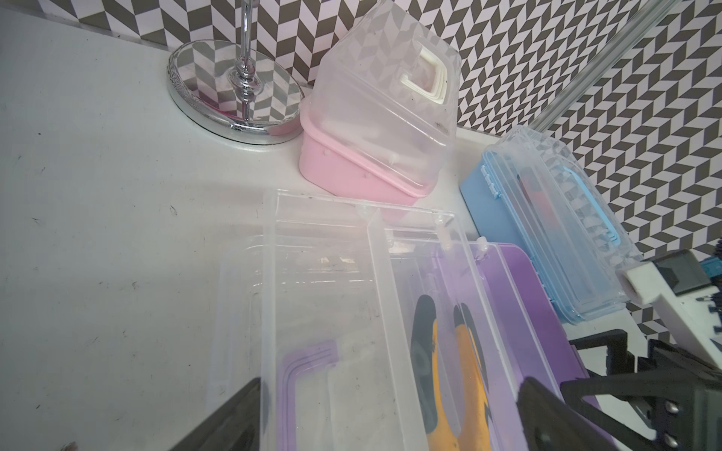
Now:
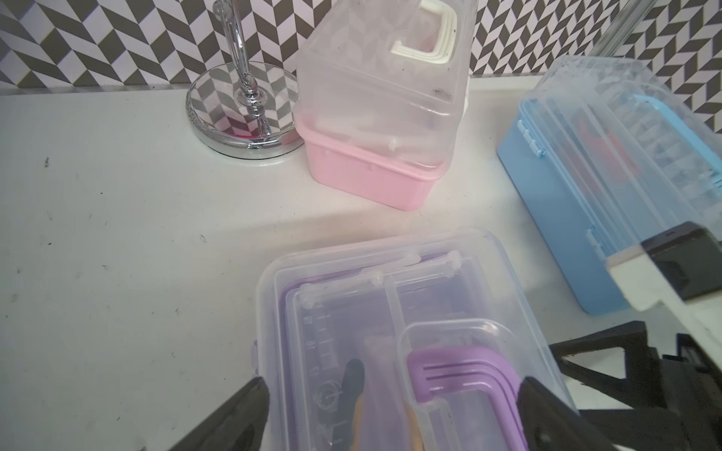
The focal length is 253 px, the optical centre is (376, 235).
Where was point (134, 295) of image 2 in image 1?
[73, 262]
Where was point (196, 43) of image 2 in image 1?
[187, 10]
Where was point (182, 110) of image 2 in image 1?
[161, 71]
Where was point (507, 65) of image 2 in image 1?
[467, 121]
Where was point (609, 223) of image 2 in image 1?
[543, 258]
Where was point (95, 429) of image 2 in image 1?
out of view
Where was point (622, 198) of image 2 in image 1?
[553, 240]
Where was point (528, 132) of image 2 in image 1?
[488, 176]
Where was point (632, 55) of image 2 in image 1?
[552, 138]
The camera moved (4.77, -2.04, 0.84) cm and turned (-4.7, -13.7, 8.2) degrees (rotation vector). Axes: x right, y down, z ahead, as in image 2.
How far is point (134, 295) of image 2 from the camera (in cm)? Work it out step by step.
Same point in image 1: (73, 262)
Lens distortion: small
With the camera's turn undone = (73, 262) rotated by (4.7, 13.7, -8.2) degrees = (195, 268)
Shift in x = 195 - 134 = 61 px
Pixels from centre = 195 - 376 = -181 px
Depth = (focal length * move right - pixels from centre * move ahead) / shift = (253 * 4.77 - (-181) * 0.84) / 61 = (1206.81 - (-152.04)) / 61 = 1358.85 / 61 = 22.3 cm
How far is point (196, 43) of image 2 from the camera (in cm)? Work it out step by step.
Same point in image 1: (187, 10)
Lens distortion: small, but non-square pixels can throw off triangulation
Depth ≈ 32.6 cm
